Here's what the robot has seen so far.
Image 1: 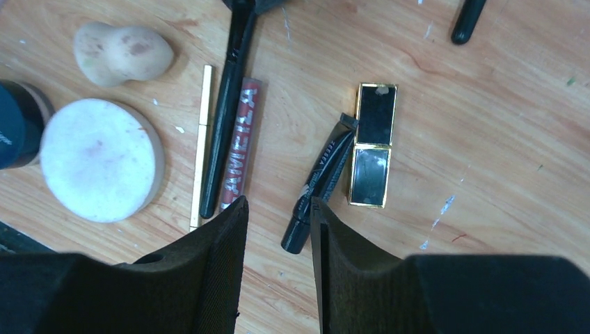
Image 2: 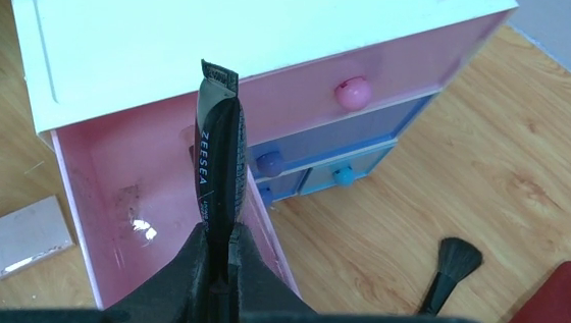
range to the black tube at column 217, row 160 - 5 in
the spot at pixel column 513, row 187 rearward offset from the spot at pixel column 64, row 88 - 11 in
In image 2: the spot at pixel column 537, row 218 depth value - 18 in
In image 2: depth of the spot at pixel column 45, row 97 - 7 in
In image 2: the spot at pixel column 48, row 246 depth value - 15 in
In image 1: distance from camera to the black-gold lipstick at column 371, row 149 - 7 in
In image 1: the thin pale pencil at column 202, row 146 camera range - 8 in
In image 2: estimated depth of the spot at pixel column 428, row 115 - 19 in
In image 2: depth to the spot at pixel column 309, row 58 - 8 in
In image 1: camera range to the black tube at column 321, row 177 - 7 in
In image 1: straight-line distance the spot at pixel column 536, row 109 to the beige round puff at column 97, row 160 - 12 in
